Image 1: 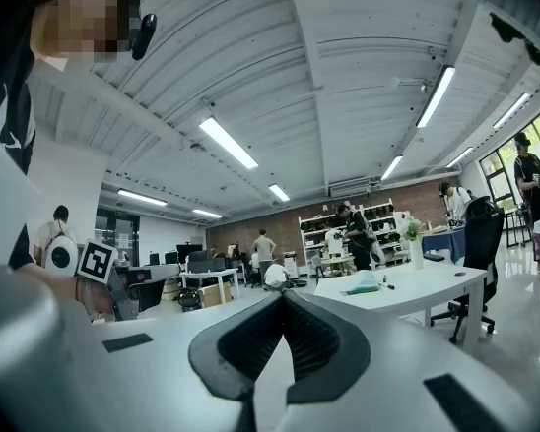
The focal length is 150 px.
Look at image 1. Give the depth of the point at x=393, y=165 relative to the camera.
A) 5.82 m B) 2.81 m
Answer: B
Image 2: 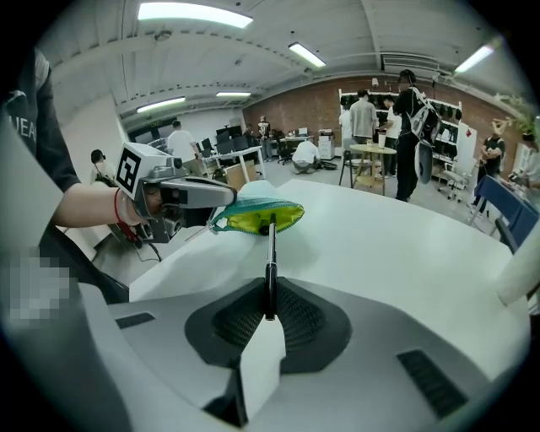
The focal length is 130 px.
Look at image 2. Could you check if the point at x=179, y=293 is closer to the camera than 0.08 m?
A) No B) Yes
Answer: A
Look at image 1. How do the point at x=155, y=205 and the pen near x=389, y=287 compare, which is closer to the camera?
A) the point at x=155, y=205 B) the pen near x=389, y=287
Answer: B
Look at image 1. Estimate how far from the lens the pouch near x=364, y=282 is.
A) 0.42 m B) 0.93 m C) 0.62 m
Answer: C
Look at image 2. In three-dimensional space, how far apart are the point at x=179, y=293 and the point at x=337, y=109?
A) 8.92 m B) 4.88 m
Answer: B
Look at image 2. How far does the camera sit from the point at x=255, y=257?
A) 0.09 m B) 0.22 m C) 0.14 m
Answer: B
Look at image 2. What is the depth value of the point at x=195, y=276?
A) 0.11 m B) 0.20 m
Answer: B
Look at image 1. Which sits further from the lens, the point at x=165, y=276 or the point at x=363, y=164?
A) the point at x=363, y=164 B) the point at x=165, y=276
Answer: A
